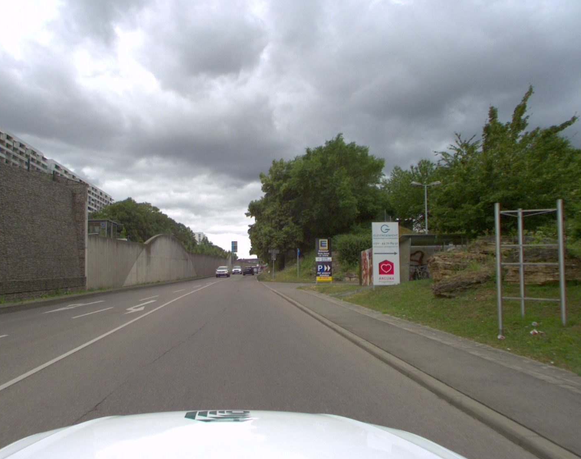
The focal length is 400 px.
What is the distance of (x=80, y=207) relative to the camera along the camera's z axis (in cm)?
2047

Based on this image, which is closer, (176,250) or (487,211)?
(487,211)

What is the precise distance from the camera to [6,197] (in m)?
14.8

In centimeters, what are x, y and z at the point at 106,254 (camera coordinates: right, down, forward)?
(-1160, 152, 2327)

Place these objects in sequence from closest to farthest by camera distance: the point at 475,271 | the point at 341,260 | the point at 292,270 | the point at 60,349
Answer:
the point at 60,349 → the point at 475,271 → the point at 341,260 → the point at 292,270

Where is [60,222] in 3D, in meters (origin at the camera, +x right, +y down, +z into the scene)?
(-11.86, -0.42, 18.65)

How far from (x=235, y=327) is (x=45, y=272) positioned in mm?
12475

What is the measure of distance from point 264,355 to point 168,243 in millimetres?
34106

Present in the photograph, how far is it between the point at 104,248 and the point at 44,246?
5981 millimetres

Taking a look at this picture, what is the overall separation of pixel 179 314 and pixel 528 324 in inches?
332

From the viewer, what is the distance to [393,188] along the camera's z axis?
198ft

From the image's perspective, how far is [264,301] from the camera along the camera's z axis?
15.8m

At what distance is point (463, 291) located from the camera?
1141cm

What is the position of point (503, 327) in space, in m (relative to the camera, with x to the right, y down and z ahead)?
(3.87, 1.87, 8.32)

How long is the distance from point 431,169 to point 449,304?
4284 centimetres

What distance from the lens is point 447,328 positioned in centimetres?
891

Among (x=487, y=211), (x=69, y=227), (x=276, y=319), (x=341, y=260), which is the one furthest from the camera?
(x=341, y=260)

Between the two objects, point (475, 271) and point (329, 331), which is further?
point (475, 271)

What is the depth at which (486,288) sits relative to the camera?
36.0 ft

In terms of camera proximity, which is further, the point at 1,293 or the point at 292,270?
the point at 292,270

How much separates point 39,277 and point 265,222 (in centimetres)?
2856

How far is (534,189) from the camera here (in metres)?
15.8

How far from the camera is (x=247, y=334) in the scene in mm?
8430
